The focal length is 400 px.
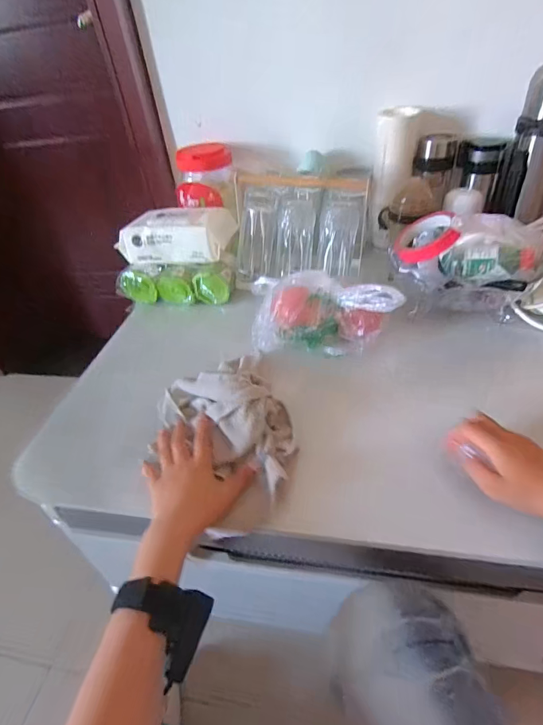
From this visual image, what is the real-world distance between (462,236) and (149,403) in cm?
55.0

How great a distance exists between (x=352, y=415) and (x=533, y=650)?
0.402 m

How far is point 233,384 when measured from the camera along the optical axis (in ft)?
1.648

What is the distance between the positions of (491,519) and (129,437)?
538 mm

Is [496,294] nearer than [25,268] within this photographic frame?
Yes

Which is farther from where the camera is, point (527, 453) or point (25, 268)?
point (25, 268)

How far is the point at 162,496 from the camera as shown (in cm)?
42.2

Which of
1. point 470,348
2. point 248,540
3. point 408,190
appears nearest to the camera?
point 248,540

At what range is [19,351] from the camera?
4.993 feet

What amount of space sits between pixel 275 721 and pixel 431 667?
23.04 inches

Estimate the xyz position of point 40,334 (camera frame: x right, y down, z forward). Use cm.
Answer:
(-88.7, -10.5, 153.0)

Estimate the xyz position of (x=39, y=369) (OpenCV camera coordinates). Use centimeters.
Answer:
(-92.8, 2.8, 159.3)

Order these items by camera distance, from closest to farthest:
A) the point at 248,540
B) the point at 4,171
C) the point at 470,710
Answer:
the point at 470,710
the point at 248,540
the point at 4,171

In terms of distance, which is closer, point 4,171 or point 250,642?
point 250,642

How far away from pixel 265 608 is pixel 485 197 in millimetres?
907

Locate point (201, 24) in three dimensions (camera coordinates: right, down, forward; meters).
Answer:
(-0.129, -0.621, 0.743)

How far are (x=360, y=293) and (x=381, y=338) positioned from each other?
99mm

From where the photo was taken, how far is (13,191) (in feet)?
4.392

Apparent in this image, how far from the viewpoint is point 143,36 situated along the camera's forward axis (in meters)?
0.735

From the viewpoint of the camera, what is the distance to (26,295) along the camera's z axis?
147.0 centimetres

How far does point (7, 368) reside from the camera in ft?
4.991

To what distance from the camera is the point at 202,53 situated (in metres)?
0.769

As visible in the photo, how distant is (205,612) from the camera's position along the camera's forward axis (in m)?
0.372
